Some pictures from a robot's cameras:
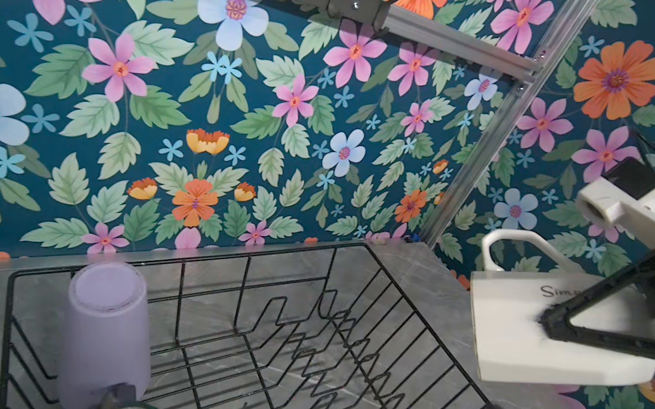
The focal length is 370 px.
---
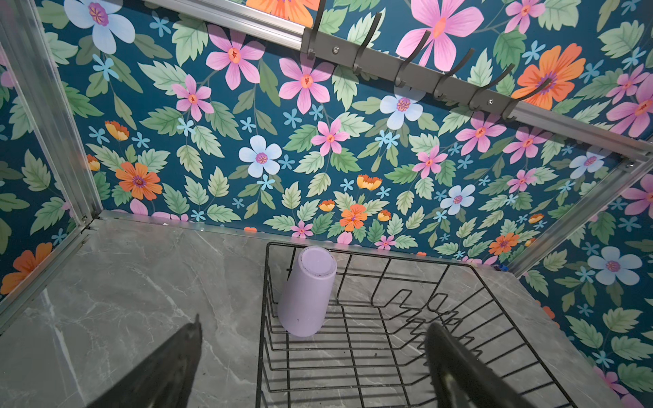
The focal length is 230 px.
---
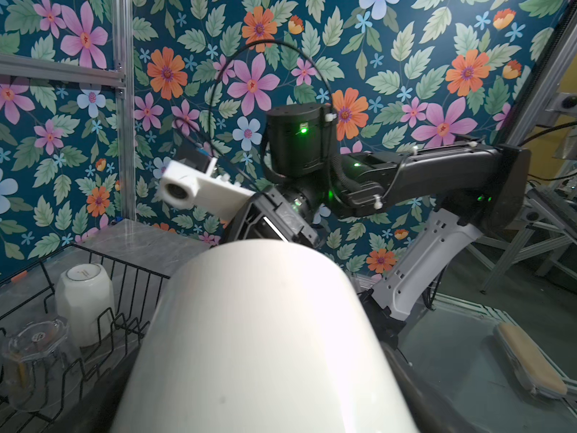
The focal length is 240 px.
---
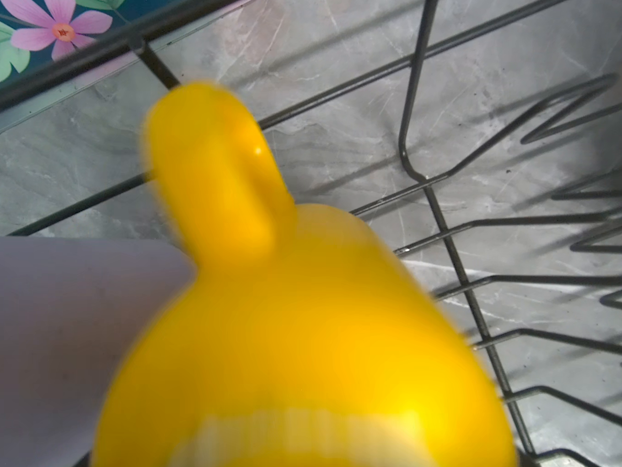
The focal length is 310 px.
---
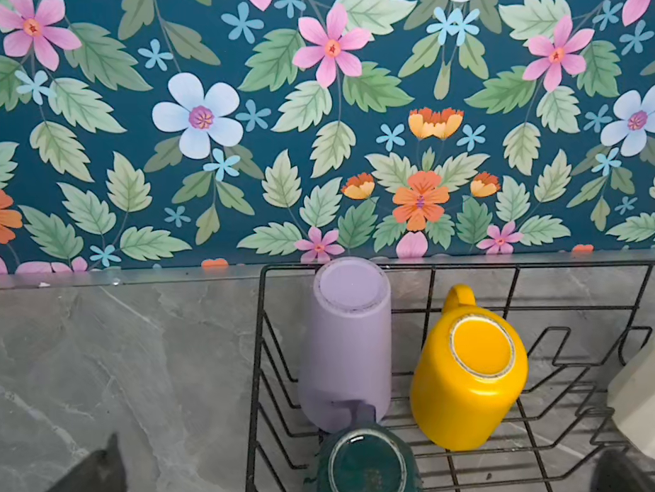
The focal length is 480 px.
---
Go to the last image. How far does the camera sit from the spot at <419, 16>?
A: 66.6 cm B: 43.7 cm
B: 43.7 cm
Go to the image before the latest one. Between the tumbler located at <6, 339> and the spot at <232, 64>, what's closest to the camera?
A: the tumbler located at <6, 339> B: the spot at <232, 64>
A: the tumbler located at <6, 339>
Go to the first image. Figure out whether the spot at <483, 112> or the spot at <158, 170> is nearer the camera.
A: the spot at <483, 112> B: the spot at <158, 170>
B: the spot at <158, 170>
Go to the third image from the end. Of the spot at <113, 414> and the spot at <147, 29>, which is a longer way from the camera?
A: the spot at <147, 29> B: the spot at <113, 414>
A: the spot at <147, 29>
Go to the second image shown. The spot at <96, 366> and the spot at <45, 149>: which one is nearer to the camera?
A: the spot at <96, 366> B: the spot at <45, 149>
A: the spot at <96, 366>
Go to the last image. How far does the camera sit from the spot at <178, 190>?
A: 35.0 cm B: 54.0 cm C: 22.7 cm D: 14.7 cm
B: 54.0 cm
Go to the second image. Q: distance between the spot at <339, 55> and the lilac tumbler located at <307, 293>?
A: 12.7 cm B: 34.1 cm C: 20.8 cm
B: 34.1 cm
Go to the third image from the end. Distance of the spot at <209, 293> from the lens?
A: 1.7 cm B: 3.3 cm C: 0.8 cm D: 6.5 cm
D: 6.5 cm
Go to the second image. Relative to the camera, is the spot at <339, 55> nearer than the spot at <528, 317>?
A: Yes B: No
A: Yes
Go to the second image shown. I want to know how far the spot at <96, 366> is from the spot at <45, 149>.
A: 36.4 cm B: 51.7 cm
A: 36.4 cm
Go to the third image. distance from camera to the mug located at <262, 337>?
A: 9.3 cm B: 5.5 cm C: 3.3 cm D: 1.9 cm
B: 5.5 cm
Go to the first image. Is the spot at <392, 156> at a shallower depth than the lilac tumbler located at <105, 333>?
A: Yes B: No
B: No
